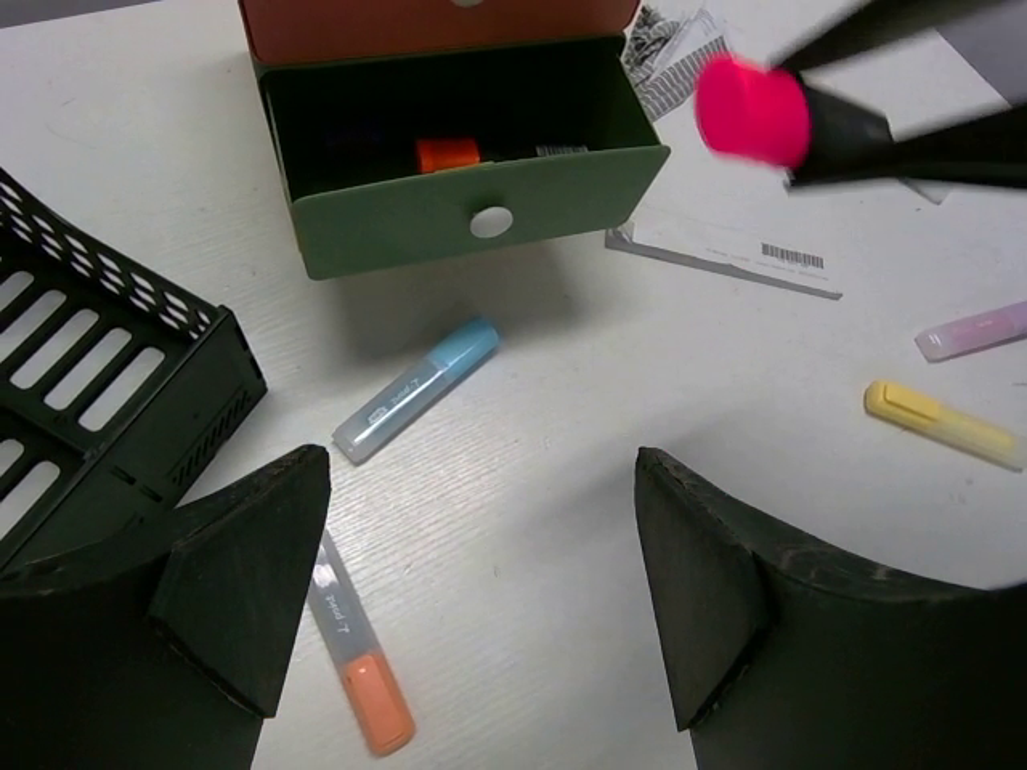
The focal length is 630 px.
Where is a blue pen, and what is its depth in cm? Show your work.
Position in the image: (418, 392)
Edge pixels: (341, 453), (492, 327)
Span in pixels = sqrt((492 - 341)**2 + (453 - 327)**2) = 197 px
Physical span ~ 11.8 cm
Depth = focal length * physical span / span in pixels = 630 * 11.8 / 197 = 37.7 cm
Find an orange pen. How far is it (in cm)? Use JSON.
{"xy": [360, 676], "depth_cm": 30.8}
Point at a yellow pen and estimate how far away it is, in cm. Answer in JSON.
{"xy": [937, 421], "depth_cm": 42.3}
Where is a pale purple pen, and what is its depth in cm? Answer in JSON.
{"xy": [981, 328], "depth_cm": 46.2}
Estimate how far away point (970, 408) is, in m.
0.45
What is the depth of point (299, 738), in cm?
30.8
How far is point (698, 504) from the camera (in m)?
0.10
